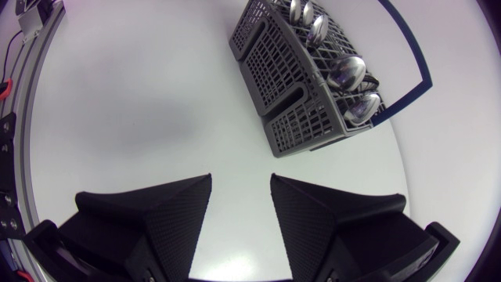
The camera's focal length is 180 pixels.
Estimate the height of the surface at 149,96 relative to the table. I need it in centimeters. 0.0 cm
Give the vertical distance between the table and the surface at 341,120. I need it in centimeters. 11.9 cm
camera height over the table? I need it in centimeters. 20.5 cm
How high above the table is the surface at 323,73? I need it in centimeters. 11.8 cm
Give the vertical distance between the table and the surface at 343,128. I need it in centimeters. 11.8 cm
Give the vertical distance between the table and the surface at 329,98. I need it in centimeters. 11.8 cm
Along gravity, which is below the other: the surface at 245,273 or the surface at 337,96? the surface at 245,273
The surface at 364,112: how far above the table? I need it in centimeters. 13.8 cm
